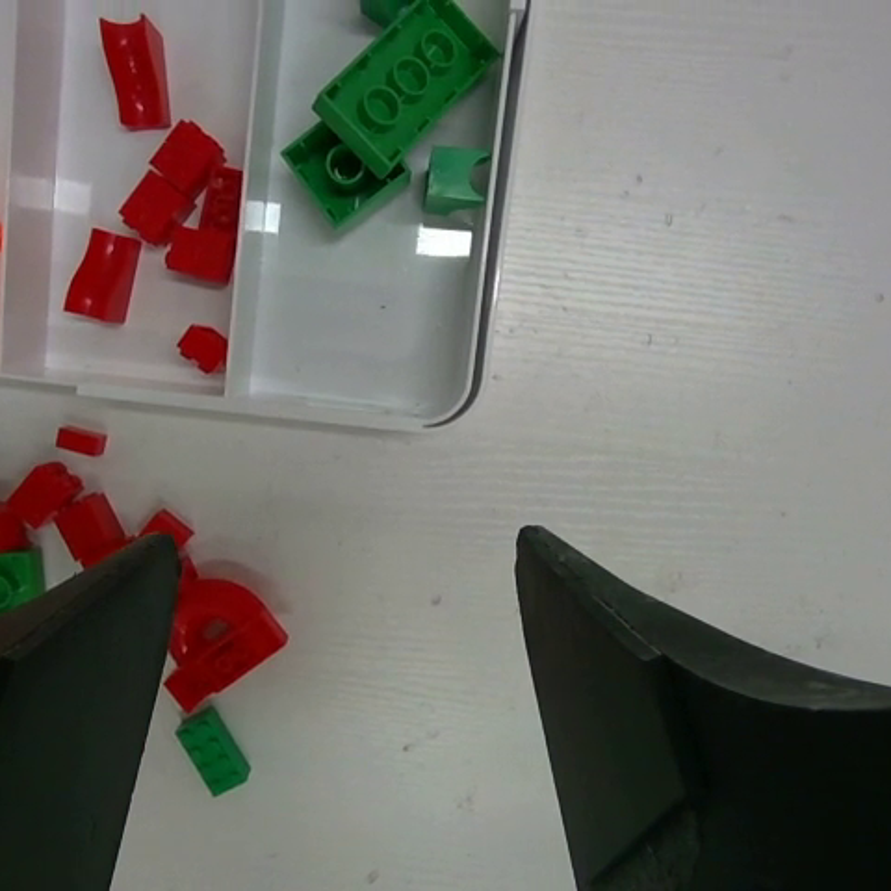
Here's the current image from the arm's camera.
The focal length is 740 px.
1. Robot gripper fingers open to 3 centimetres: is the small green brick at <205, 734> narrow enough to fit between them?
Yes
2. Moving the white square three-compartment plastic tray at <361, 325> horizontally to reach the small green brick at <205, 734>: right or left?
left
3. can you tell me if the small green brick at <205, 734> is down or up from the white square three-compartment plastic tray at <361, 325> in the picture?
down
